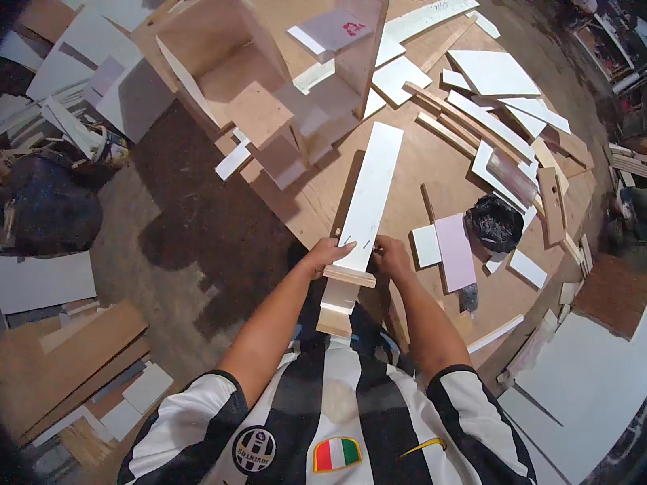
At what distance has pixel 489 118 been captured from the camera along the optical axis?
620mm

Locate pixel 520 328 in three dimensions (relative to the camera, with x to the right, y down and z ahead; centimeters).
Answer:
(151.9, 69.0, 138.9)

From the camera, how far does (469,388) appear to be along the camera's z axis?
27.4 centimetres

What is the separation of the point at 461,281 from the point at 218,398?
692mm

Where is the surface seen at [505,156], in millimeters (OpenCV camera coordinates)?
(601, -279, 621)

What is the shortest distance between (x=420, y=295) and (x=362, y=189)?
28.9 cm

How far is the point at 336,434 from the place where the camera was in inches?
9.61

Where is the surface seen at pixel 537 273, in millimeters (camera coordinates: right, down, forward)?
(754, 121, 633)

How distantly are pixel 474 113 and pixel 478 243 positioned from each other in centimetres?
43.4

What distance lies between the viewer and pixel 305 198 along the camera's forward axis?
28.13 inches

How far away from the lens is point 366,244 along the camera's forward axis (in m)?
0.596

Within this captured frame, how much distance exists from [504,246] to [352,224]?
50.8 cm

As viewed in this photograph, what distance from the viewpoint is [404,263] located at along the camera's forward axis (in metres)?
0.572

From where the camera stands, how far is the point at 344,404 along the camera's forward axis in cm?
31.5

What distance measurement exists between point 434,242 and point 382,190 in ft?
0.747

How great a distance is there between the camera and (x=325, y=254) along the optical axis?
58.1 cm

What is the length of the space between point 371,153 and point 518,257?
23.27 inches

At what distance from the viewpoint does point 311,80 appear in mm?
639
